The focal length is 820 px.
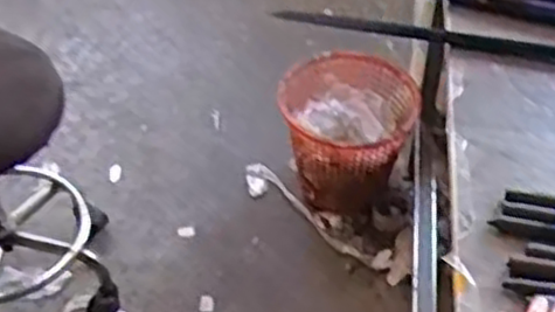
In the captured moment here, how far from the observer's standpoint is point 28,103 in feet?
3.928

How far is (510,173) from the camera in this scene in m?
0.754

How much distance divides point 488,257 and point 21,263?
105.9 cm

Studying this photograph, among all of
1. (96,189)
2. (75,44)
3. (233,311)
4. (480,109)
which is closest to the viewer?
(480,109)

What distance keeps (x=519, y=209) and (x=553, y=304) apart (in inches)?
5.16

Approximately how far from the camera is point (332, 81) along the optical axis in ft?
5.402

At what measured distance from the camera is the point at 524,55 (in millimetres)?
865

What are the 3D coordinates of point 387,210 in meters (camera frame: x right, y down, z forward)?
(0.228, 0.114, 1.694)

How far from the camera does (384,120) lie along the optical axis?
1.660 metres

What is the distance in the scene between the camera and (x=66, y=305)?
1507 mm

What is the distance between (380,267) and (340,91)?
360 mm

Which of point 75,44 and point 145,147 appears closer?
point 145,147

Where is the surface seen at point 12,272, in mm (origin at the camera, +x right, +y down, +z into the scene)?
(-466, 209, 1519)

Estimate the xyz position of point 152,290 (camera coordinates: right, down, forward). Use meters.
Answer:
(-0.230, 0.250, 1.554)

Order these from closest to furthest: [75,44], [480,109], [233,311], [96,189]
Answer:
[480,109] < [233,311] < [96,189] < [75,44]

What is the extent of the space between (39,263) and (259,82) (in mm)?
663

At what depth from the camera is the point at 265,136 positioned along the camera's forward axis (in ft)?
5.888

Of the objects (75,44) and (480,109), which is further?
(75,44)

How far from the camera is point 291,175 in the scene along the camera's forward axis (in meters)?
1.757

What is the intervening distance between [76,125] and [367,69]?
0.619 meters

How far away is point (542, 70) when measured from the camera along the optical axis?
0.851 meters

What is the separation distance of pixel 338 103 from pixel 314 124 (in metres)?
0.066
